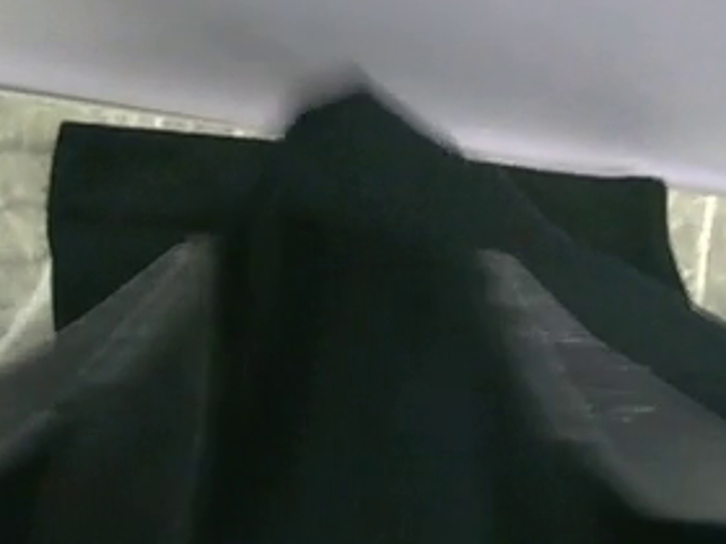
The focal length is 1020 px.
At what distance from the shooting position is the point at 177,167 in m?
0.24

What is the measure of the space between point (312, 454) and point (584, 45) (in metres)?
0.11

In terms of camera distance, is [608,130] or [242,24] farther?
[608,130]

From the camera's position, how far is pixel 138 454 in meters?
0.11

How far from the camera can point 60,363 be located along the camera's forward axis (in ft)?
0.33

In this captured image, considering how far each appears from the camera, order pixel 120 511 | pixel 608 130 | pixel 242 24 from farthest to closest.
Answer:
pixel 608 130
pixel 242 24
pixel 120 511

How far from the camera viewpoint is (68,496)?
8.7cm

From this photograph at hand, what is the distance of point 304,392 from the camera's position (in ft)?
0.77

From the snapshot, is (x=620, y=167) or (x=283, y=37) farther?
(x=620, y=167)

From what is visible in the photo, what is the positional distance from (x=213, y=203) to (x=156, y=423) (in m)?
0.13

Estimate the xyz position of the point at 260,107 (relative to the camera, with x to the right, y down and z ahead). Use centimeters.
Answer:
(-2.6, -4.2, 25.5)

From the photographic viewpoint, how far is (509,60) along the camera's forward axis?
0.24 m

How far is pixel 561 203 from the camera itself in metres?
0.31

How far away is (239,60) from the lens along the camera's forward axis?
0.24 meters

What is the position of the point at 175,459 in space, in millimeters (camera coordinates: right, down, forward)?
(-22, 22, 125)

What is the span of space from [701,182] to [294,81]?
0.535 feet

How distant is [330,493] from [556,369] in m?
0.14

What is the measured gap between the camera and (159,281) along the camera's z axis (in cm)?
12.7

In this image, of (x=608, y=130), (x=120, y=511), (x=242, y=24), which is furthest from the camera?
(x=608, y=130)

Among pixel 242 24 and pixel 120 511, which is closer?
pixel 120 511

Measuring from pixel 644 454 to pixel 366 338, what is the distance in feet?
0.52

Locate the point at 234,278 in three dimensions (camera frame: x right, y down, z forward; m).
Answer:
(-0.030, 0.001, 0.241)
